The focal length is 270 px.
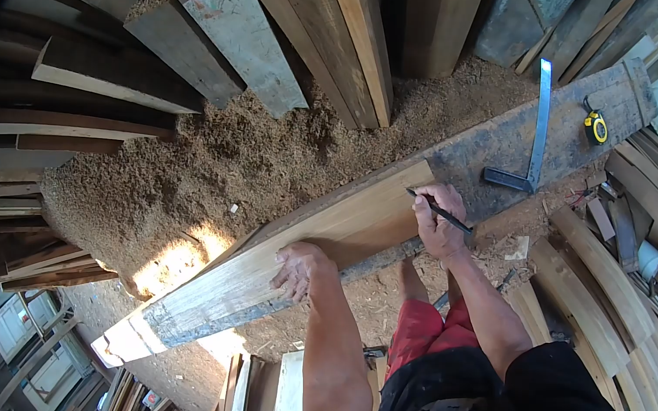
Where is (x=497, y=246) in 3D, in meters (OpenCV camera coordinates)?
(0.796, 0.183, 1.079)

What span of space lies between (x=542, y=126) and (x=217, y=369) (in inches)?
97.36

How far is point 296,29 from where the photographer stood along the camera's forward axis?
398 millimetres

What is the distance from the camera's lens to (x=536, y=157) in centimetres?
42.1

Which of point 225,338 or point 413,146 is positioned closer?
point 413,146

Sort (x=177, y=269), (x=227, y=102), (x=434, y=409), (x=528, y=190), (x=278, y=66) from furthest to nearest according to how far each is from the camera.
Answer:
(x=177, y=269)
(x=227, y=102)
(x=278, y=66)
(x=528, y=190)
(x=434, y=409)

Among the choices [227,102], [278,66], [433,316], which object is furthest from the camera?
[227,102]

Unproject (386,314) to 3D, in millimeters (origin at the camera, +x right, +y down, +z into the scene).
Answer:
(296, 561, 1283)

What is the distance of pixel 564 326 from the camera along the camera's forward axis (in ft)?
2.528

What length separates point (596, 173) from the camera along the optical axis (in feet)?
2.698

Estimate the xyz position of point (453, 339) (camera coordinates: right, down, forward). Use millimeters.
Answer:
(315, 338, 567)

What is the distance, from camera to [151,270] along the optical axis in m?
1.093

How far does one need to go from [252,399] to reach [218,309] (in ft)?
4.457

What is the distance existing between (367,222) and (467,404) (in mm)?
367

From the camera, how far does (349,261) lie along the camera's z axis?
1.788 ft

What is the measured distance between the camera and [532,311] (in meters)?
0.973

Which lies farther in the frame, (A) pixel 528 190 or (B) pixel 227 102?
(B) pixel 227 102

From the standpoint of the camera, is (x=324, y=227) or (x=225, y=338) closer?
(x=324, y=227)

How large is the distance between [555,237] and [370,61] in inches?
49.27

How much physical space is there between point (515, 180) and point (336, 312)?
1.390 feet

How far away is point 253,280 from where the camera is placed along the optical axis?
57.1cm

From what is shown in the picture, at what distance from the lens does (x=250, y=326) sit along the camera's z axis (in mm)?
1561

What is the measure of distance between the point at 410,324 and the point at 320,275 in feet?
1.352
